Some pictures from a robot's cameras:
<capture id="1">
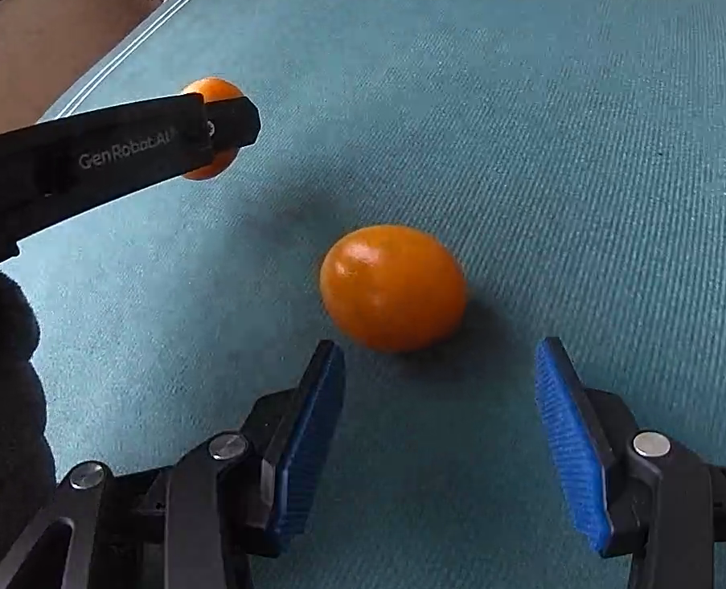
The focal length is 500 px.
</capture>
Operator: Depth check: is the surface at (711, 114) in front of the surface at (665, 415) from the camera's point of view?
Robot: no
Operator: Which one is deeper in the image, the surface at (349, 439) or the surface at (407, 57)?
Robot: the surface at (407, 57)
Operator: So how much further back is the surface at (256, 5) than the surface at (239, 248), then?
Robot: 14.8 centimetres
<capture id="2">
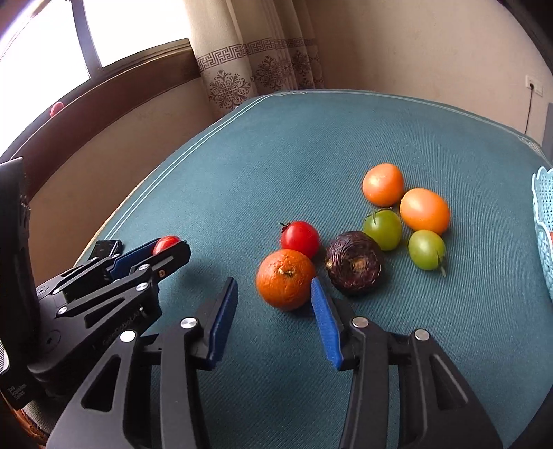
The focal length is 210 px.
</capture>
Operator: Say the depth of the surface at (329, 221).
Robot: 18.0 centimetres
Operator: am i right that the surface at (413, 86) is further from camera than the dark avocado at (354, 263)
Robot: yes
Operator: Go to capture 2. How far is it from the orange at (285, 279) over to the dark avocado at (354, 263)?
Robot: 4.5 centimetres
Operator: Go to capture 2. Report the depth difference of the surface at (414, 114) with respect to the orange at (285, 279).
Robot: 16.0 centimetres
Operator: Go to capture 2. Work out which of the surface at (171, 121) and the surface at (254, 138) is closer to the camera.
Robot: the surface at (254, 138)
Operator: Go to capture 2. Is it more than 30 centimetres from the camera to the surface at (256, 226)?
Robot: no
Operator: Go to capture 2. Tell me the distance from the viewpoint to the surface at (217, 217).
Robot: 21.7 centimetres
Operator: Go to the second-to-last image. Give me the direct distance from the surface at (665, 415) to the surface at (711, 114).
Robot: 13.6 centimetres
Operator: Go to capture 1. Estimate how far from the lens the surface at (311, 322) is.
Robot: 17.1 centimetres
